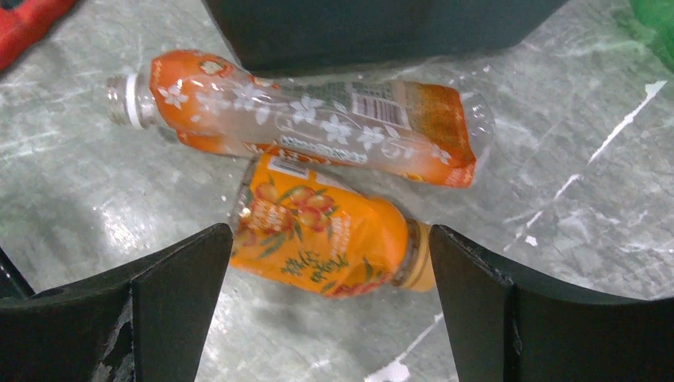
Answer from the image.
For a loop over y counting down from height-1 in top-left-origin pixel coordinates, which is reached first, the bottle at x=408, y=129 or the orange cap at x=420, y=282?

the orange cap

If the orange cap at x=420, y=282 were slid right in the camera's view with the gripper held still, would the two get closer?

no

